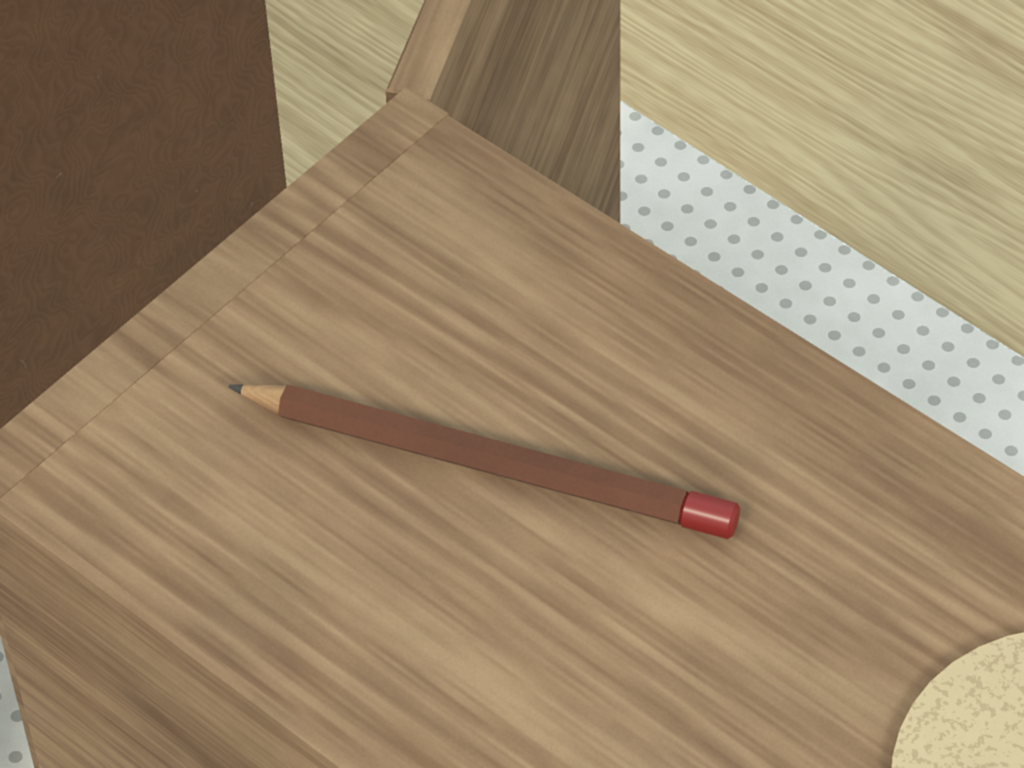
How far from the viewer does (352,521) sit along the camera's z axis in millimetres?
920

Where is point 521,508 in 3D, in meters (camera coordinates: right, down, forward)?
(0.003, 0.034, 0.922)

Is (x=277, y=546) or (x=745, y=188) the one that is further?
(x=745, y=188)

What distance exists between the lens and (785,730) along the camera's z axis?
0.875 m

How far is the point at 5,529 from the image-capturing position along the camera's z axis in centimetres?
93.0

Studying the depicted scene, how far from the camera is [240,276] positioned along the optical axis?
975mm

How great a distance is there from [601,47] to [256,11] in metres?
0.394

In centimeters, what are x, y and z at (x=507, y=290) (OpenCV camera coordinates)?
(-0.1, -2.7, 97.0)

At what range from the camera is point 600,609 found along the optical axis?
0.900m

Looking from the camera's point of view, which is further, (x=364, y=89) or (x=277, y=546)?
(x=364, y=89)

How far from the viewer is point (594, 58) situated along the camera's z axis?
49.54 inches

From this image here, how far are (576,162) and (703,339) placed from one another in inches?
12.55

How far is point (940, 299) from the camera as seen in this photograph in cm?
221.2

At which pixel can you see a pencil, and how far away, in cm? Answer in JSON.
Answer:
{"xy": [499, 458], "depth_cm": 92.1}

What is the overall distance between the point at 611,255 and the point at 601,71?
311 millimetres

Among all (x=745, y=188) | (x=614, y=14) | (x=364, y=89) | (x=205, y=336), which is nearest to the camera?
(x=205, y=336)

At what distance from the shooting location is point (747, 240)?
138.6 cm

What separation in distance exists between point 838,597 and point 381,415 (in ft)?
0.445
